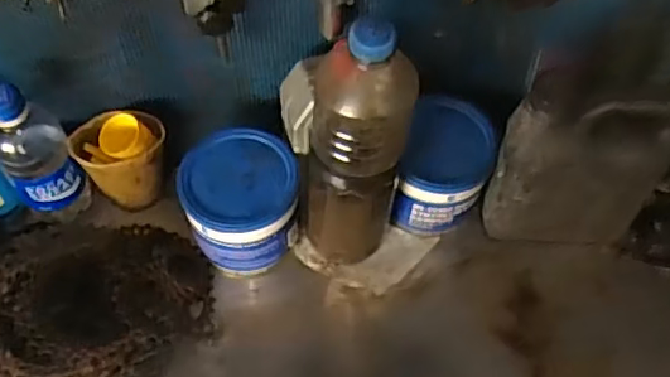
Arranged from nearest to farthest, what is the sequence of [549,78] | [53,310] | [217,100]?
1. [549,78]
2. [53,310]
3. [217,100]

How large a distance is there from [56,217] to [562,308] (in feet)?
1.601

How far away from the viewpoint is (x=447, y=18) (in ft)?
1.974

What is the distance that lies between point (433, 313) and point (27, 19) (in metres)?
0.423

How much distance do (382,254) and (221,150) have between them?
182 mm

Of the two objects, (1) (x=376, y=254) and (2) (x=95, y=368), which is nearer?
(2) (x=95, y=368)

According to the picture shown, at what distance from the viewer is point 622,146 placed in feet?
1.870

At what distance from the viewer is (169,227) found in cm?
68.0

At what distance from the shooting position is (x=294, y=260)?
668mm

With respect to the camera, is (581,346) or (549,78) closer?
(549,78)

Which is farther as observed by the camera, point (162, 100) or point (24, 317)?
point (162, 100)

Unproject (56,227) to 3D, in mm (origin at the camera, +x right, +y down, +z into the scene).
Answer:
(-268, 38, 676)

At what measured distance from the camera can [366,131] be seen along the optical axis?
1.597 feet

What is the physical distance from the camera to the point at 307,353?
0.628m

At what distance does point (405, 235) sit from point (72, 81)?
13.28 inches

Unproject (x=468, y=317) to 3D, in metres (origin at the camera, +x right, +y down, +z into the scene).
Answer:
(0.120, 0.115, 0.633)

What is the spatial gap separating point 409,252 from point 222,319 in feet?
0.609

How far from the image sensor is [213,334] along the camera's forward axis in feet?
2.061

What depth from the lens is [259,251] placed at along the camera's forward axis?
2.025 ft

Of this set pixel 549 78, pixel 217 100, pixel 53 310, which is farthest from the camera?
pixel 217 100

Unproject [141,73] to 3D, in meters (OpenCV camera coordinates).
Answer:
(-0.173, -0.103, 0.631)

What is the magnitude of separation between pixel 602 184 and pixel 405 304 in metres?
0.200

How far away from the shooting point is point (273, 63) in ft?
2.065
